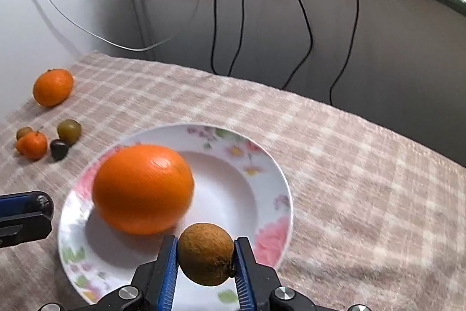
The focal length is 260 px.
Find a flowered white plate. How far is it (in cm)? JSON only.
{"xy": [241, 189], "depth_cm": 20.5}
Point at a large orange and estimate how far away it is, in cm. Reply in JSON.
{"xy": [143, 187], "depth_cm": 15.9}
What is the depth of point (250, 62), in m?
0.455
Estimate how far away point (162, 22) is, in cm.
51.3
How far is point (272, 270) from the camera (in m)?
0.096
